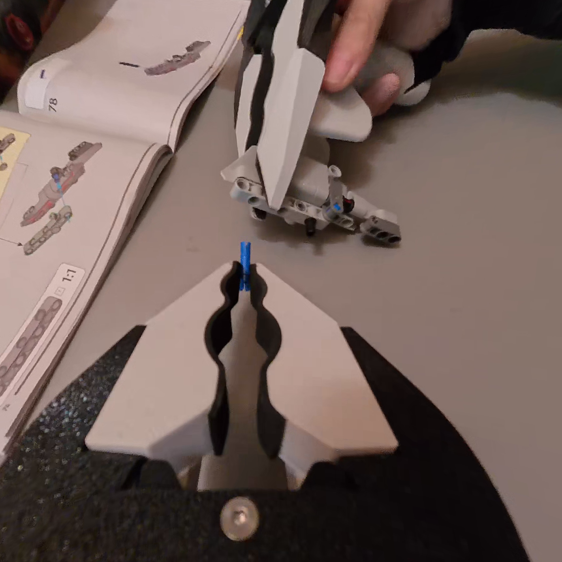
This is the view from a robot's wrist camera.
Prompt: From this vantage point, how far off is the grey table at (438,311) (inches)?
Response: Depth: 7.0in.

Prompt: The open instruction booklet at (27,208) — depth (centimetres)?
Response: Maybe 18.0cm.

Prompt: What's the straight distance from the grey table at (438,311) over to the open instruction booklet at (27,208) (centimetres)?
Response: I'd say 24.4cm.

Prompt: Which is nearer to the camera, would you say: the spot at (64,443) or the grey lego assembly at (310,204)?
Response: The spot at (64,443).

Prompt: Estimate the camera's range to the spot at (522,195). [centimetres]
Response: Somewhere near 21.7cm.

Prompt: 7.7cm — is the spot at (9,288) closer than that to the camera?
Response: No

